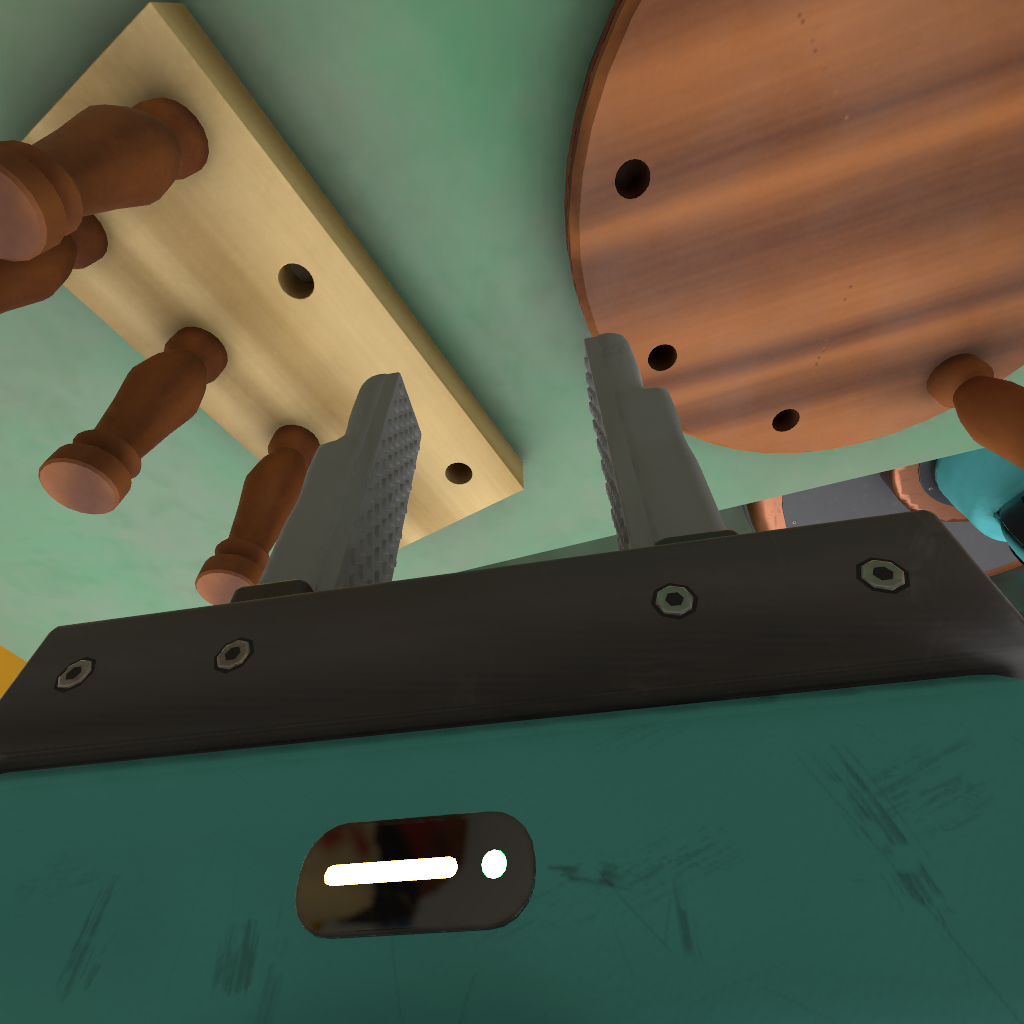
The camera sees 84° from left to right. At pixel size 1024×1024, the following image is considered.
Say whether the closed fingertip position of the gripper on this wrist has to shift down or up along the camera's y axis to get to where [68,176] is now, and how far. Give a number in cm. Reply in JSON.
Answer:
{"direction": "up", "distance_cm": 6.0}

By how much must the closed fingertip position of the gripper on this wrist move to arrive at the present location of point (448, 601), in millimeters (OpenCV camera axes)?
(-4, 43, -83)

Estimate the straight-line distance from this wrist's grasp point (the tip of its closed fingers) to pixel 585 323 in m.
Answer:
0.179

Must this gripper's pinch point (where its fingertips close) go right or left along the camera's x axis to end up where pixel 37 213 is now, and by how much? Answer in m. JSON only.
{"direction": "left", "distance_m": 0.117}

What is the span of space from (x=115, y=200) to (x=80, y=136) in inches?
0.68

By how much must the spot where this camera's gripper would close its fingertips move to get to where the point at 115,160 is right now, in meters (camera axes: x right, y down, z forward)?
(-0.119, -0.076, 0.027)

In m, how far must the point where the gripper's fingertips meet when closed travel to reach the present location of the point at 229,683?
0.104

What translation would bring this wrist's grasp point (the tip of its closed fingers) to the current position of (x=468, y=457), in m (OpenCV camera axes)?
(-0.022, 0.001, 0.182)

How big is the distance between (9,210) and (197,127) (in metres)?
0.106

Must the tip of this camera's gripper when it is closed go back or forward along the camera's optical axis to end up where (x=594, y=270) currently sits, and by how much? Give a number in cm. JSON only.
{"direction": "forward", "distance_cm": 11.2}

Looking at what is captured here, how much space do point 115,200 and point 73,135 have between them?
0.018 m

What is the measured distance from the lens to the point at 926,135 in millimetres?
228

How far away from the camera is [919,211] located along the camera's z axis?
0.246 metres

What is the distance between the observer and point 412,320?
298mm

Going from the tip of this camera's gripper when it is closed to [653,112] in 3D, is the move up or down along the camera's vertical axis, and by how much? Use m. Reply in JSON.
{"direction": "up", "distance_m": 0.123}

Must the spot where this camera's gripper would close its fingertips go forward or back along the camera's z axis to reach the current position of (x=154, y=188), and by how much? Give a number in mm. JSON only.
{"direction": "forward", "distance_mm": 46}

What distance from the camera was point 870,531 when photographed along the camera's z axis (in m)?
0.062

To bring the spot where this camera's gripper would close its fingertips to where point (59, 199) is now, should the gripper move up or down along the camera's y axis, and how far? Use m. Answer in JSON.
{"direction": "up", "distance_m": 0.051}

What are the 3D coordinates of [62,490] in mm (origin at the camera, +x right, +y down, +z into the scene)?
(-161, -8, 204)

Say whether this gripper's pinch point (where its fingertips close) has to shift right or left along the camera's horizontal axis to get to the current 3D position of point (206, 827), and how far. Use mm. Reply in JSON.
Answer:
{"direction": "left", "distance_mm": 23}
